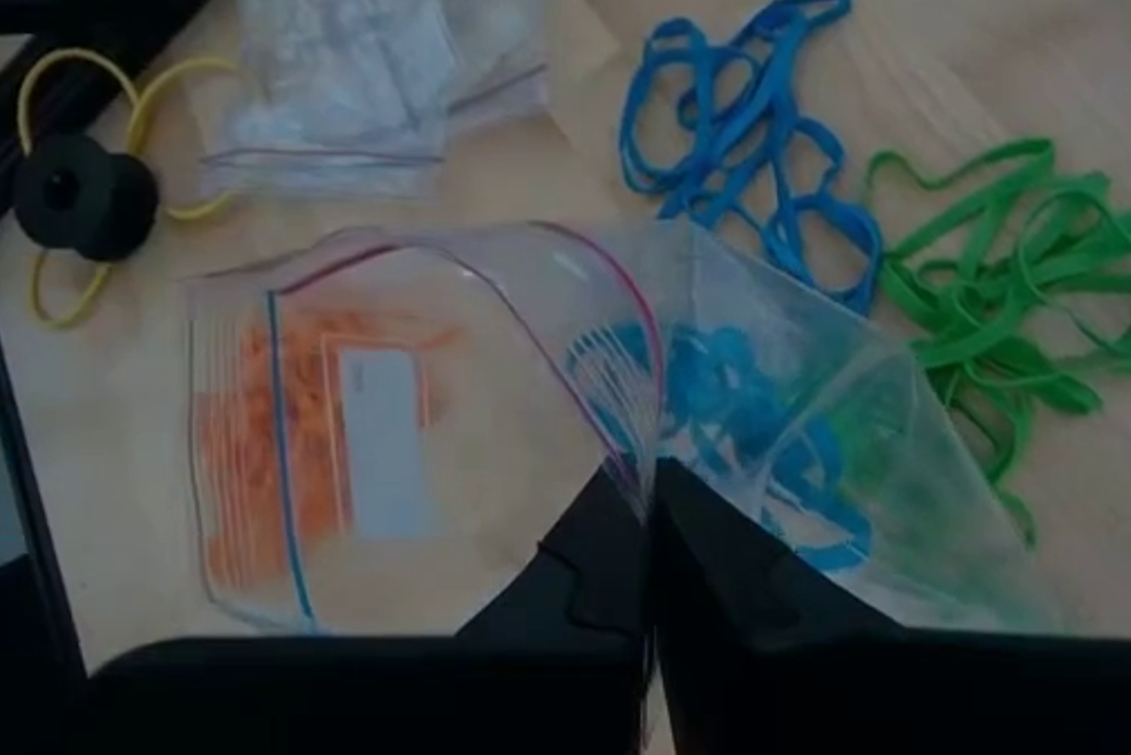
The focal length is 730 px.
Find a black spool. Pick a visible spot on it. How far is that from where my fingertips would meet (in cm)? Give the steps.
Where the fingertips would meet: pixel (635, 490), depth ≈ 10.9 cm
Black spool: pixel (86, 189), depth ≈ 40.5 cm
Forward = object depth − fingertip depth = 40.5 − 10.9 = 29.6 cm
Right of the fingertips ≈ -27.9 cm
Down from the fingertips ≈ -11.8 cm
Distance = √(forward² + right² + down²) = √(29.6² + (-27.9)² + (-11.8)²) = 42.4 cm
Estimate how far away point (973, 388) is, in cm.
24.1
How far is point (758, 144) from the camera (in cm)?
29.2
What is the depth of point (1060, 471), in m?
0.235
